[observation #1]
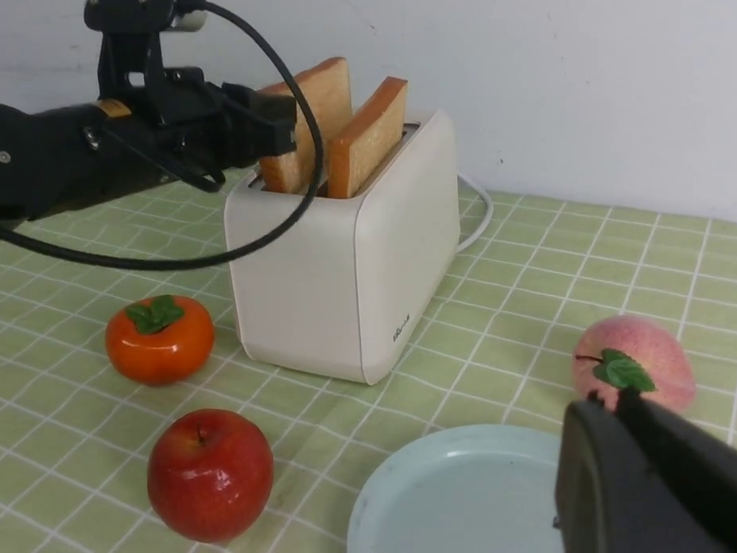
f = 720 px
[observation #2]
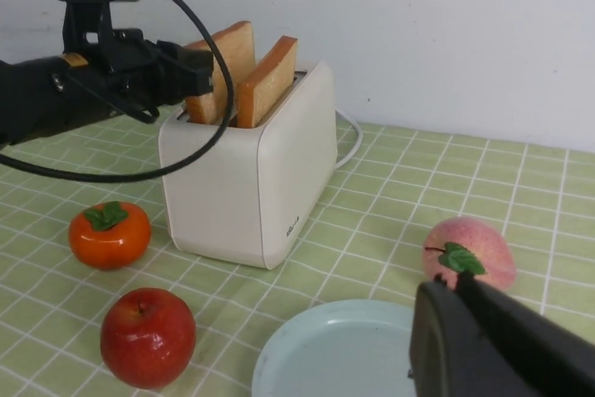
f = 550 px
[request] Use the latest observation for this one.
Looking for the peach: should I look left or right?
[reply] right
